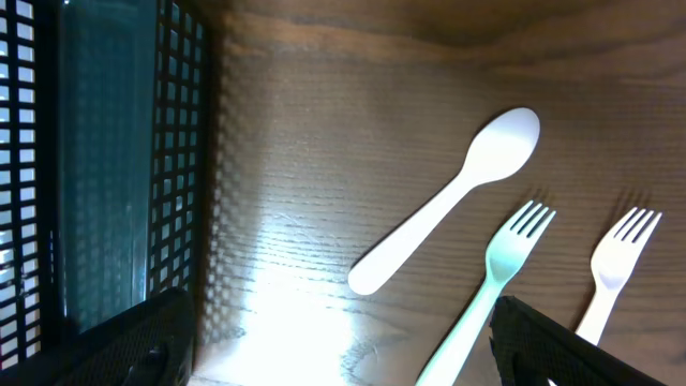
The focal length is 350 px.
Input: Hit the white spoon at pixel column 504, row 144 sideways toward the nearest side edge of the frame. Which way is that, left or right?
Output: Right
Input: If the image were rotated by two quarter turns, would the white spoon at pixel column 504, row 144 sit on the left or right?
Output: Left
